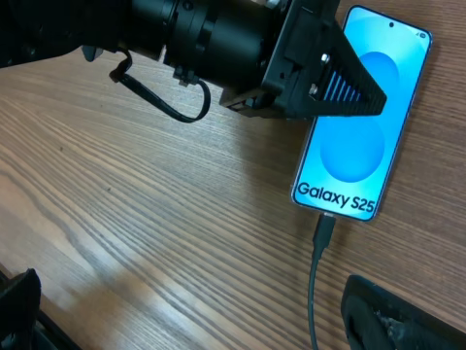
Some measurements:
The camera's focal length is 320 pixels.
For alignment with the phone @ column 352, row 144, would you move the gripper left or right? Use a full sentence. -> The lateral correction needed for the phone @ column 352, row 144 is to the right.
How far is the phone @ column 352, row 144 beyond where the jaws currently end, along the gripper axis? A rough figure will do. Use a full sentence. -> The fingertips would come level with the phone @ column 352, row 144 after a forward move of 15 centimetres.
